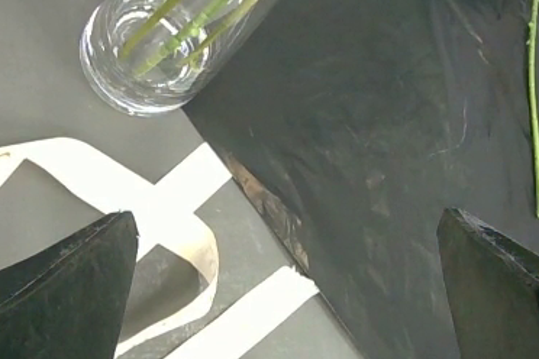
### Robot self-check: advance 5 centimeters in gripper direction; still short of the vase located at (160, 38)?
Yes

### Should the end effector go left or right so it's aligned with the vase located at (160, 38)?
Pretty sure it's left.

